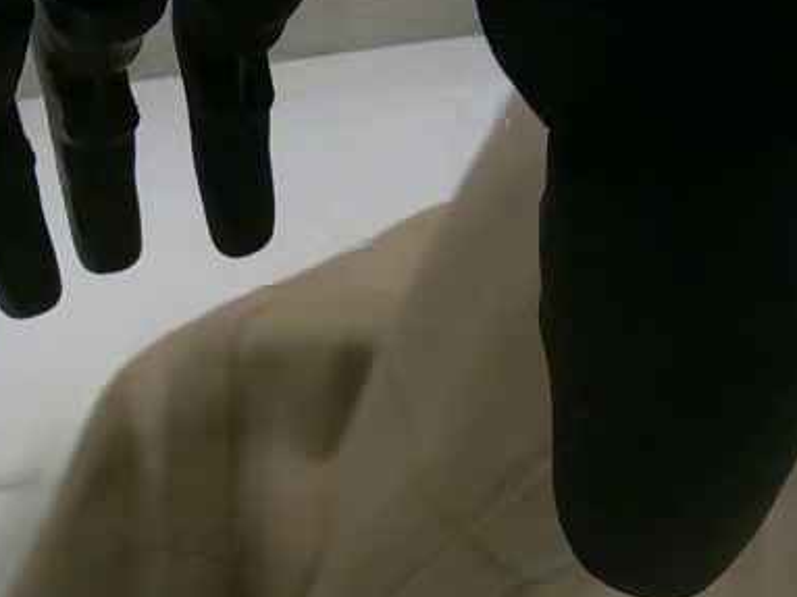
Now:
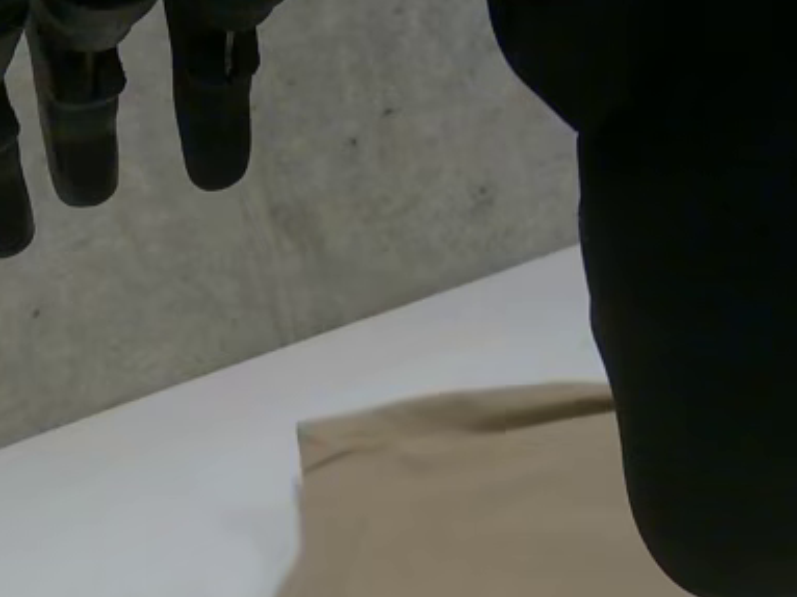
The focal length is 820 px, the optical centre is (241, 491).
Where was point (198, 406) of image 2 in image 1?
[400, 71]
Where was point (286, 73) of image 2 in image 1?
out of view
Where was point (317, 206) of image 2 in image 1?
out of view
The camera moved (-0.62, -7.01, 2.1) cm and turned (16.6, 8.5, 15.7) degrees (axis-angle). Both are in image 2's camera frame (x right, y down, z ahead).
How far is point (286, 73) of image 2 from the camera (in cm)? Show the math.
In image 1: out of view, so can't triangulate
Depth by eye: about 67.7 cm
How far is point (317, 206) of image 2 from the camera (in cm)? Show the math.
In image 1: out of view, so can't triangulate
Depth by eye: about 72.2 cm
